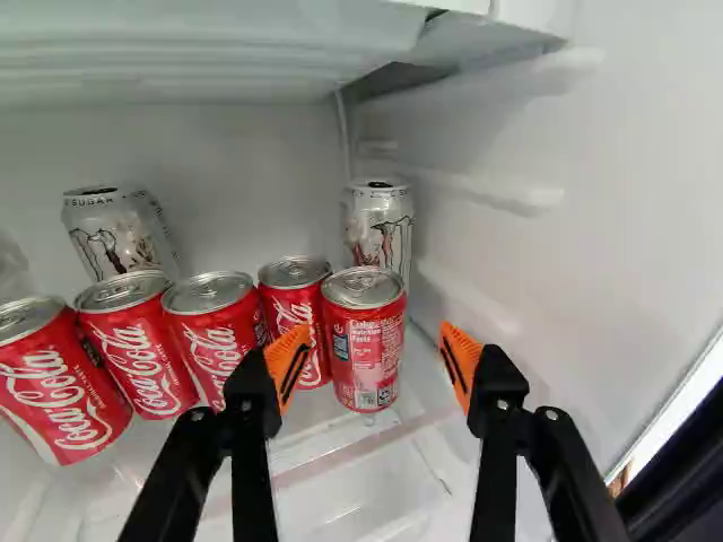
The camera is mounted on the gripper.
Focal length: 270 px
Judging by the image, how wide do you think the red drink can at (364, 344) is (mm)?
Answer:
To fit around the red drink can at (364, 344), the fingers should spread 54 mm.
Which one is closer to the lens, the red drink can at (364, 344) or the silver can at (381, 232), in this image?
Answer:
Of the red drink can at (364, 344) and the silver can at (381, 232), nearest the camera position is the red drink can.
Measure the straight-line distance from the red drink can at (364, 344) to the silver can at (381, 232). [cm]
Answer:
The red drink can at (364, 344) and the silver can at (381, 232) sit about 9 cm from each other.
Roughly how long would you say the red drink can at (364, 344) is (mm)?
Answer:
The longest visible dimension of the red drink can at (364, 344) is 110 mm.
